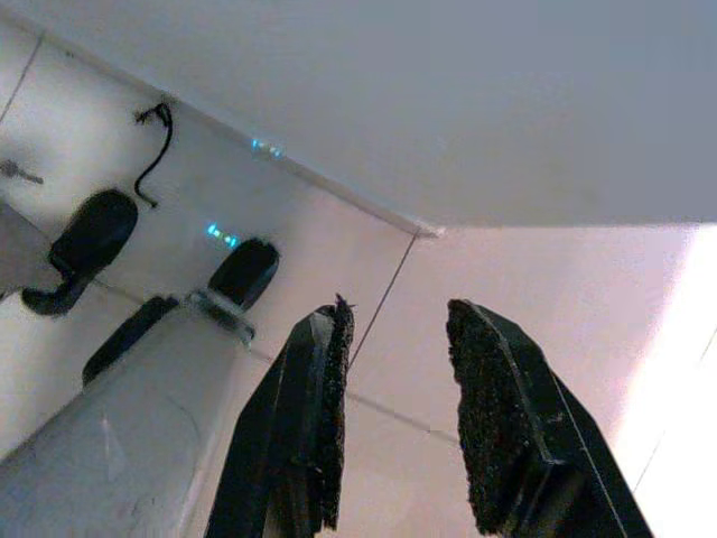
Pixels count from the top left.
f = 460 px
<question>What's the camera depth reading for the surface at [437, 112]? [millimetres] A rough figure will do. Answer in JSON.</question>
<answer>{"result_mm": 240}</answer>
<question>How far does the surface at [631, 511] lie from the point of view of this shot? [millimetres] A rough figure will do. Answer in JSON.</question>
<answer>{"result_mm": 65}</answer>
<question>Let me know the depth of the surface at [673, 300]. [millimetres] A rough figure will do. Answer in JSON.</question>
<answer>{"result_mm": 775}</answer>
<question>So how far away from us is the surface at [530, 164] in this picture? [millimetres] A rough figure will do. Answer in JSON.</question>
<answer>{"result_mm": 246}</answer>
